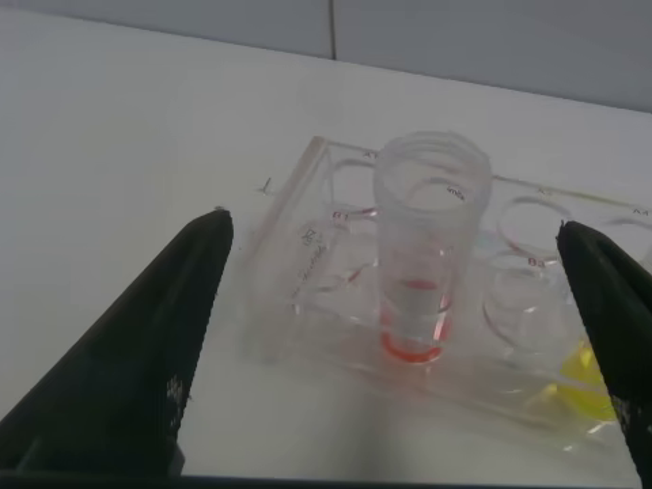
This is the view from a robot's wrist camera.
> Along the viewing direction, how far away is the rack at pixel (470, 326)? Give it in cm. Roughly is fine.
The rack at pixel (470, 326) sits about 21 cm away.
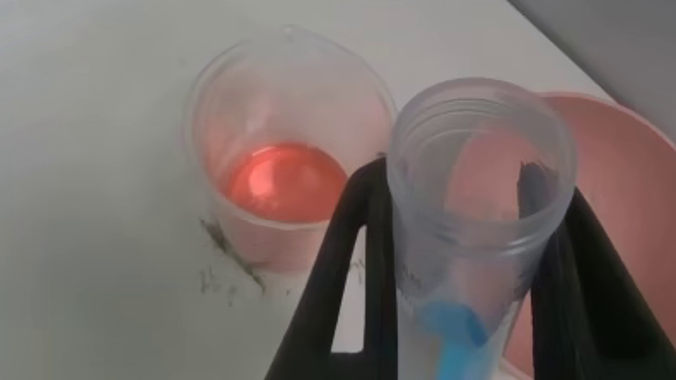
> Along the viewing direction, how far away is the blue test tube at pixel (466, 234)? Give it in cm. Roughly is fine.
The blue test tube at pixel (466, 234) sits about 9 cm away.
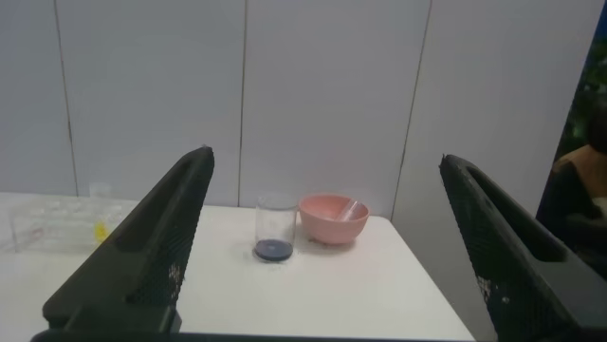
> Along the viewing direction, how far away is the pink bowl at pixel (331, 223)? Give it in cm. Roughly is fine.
The pink bowl at pixel (331, 223) sits about 58 cm away.
